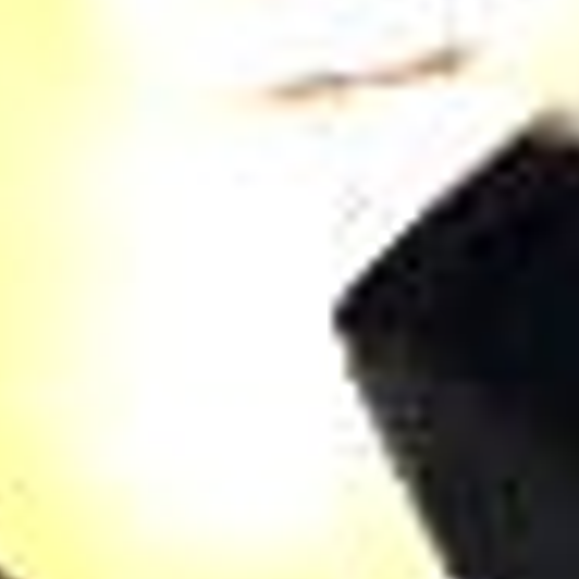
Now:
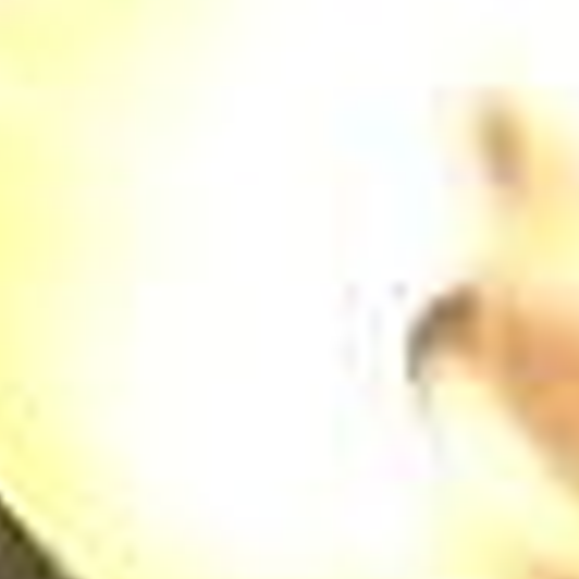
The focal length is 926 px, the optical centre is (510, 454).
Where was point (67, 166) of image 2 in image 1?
out of view
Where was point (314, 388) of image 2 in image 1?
[259, 376]
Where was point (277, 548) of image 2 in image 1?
[240, 548]
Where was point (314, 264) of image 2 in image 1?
[246, 250]
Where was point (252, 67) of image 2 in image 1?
[163, 54]
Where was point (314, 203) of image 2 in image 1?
[240, 186]
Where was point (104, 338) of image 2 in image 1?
[41, 351]
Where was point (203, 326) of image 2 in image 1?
[140, 326]
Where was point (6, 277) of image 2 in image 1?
out of view
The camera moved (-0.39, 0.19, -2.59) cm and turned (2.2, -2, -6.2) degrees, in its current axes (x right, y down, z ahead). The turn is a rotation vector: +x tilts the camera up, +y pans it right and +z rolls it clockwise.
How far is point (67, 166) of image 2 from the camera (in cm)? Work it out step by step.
Match in image 1: out of view, so can't triangulate
Depth by eye ~ 91.7 cm
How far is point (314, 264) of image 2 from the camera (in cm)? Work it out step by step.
Match in image 1: (246, 250)
Lens distortion: too large to triangulate
Depth by eye ~ 70.8 cm
